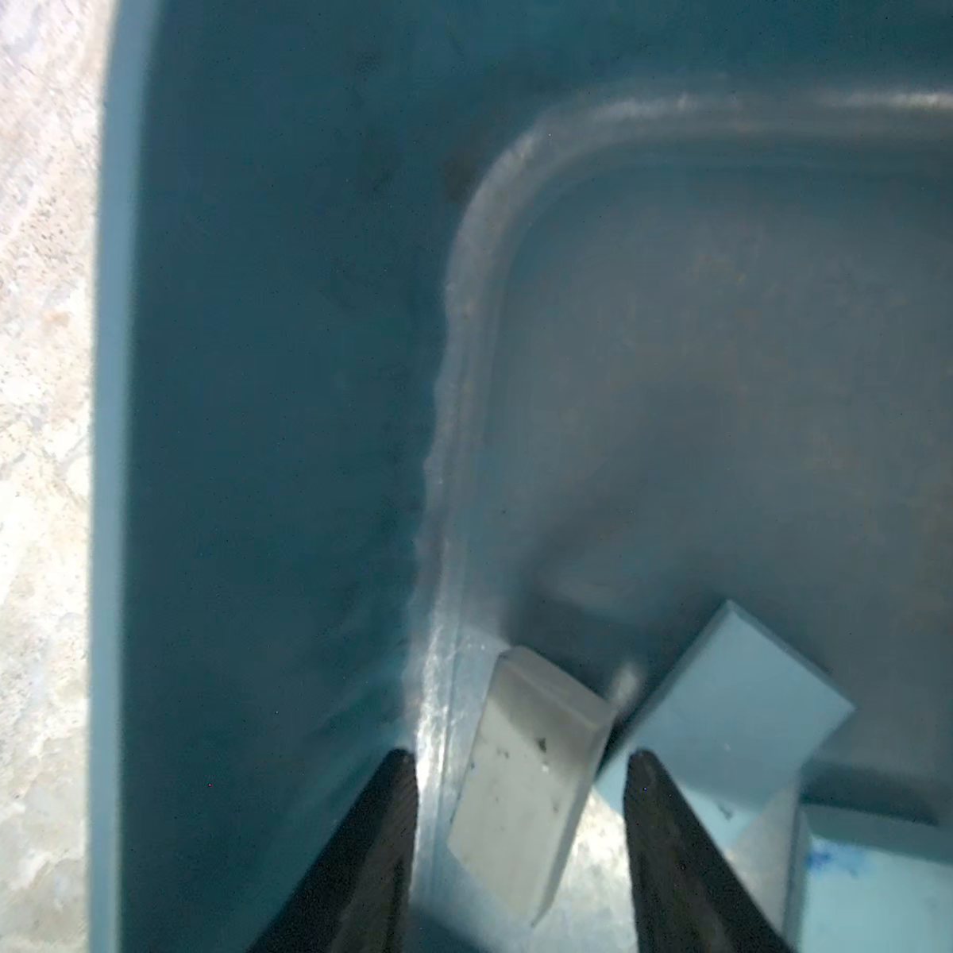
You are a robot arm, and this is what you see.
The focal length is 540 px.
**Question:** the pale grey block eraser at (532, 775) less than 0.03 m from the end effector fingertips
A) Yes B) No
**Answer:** A)

